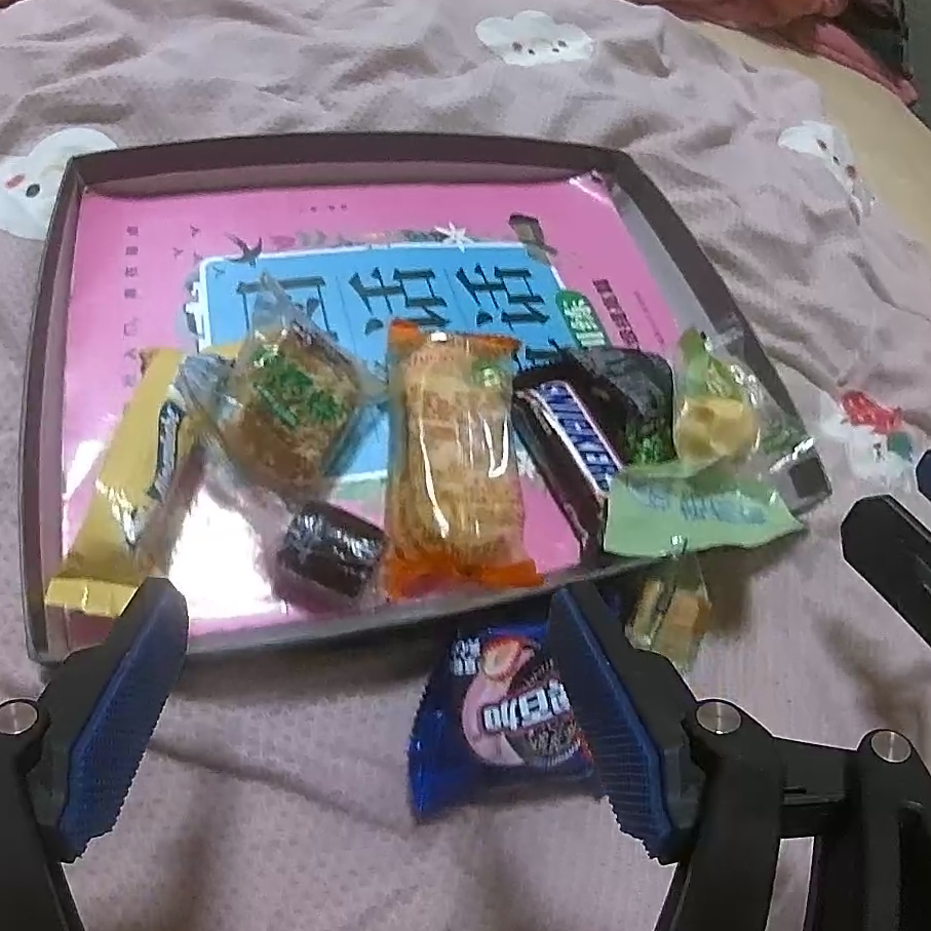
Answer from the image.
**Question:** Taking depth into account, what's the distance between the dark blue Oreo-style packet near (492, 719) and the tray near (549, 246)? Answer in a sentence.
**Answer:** Going straight from the dark blue Oreo-style packet near (492, 719) to the tray near (549, 246) covers 23.3 centimeters.

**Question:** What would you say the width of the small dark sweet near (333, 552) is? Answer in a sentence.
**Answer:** The real width of the small dark sweet near (333, 552) is roughly 2.9 centimeters.

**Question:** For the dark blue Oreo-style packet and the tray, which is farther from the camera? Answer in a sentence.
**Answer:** Ranking the dark blue Oreo-style packet and the tray by depth, the farther comes out as the tray.

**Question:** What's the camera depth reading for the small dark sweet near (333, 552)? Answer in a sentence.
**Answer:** The scene depth at the small dark sweet near (333, 552) is 18.2 centimeters.

